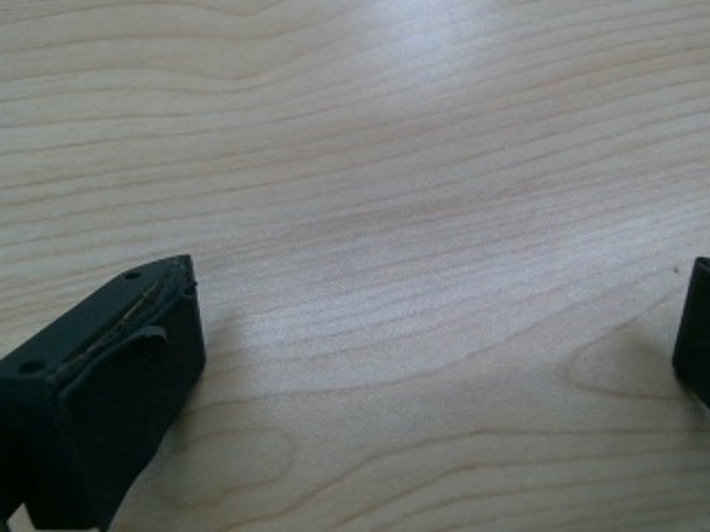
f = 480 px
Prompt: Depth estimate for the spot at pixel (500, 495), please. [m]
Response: 0.086

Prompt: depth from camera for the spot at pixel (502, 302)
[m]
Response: 0.100

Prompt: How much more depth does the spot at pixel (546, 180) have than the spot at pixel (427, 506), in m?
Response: 0.025

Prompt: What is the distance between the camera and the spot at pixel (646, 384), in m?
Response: 0.091

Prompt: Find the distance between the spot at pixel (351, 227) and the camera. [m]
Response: 0.110

